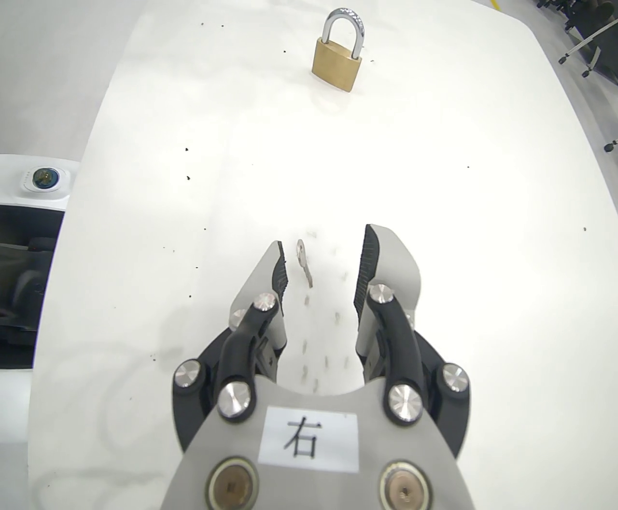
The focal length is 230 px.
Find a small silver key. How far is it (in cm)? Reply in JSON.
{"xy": [302, 262], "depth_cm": 17.2}
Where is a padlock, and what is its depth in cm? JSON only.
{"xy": [340, 61], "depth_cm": 20.7}
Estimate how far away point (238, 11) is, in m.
0.251
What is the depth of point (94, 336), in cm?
13.9
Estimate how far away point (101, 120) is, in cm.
18.6
